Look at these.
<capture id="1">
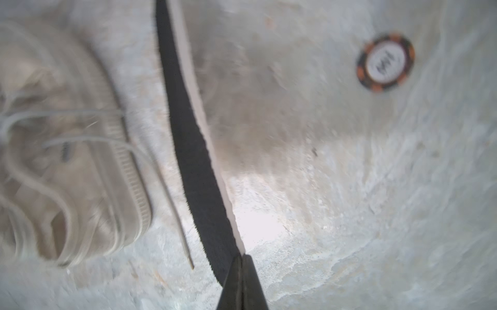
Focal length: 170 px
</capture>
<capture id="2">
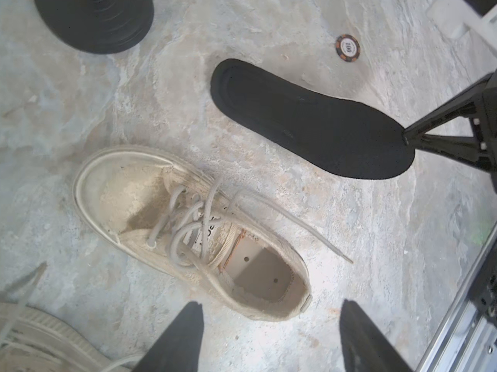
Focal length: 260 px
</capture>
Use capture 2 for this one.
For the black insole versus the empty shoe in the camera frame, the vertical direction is up.
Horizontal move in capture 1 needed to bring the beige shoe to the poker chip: right.
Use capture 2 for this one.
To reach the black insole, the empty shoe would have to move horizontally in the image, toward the right.
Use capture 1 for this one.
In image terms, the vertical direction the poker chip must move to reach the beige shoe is down.
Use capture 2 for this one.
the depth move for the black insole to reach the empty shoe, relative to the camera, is closer
